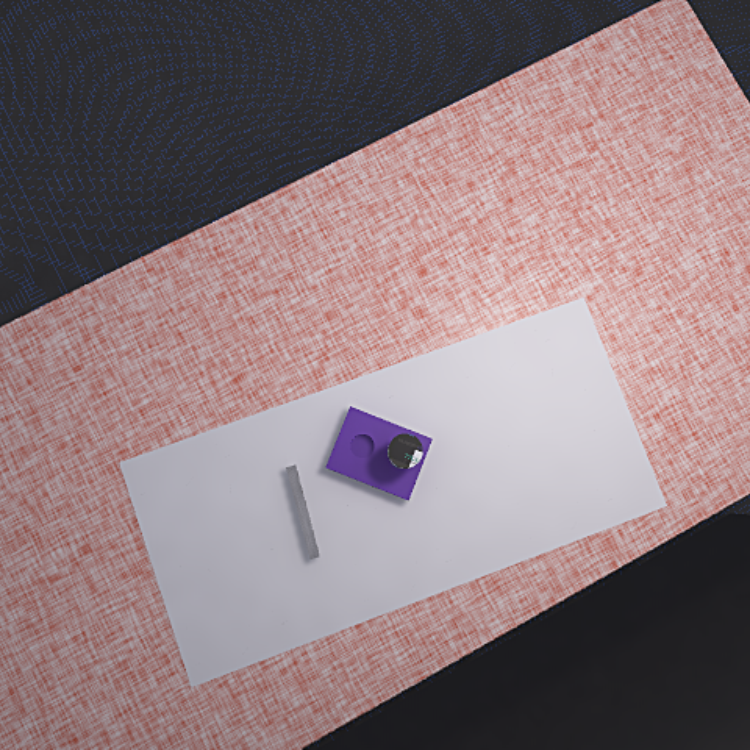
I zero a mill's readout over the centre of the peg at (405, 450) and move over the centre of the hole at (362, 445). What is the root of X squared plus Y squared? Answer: ~56 millimeters
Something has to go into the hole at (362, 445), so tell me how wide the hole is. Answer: ~31 millimeters
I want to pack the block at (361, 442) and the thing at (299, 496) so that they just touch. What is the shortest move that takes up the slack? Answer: ~38 millimeters
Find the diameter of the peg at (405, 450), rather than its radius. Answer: ~44 millimeters
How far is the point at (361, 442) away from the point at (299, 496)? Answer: ~108 millimeters
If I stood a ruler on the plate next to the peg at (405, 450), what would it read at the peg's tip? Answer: ~54 millimeters
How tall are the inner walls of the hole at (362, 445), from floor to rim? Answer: ~11 millimeters
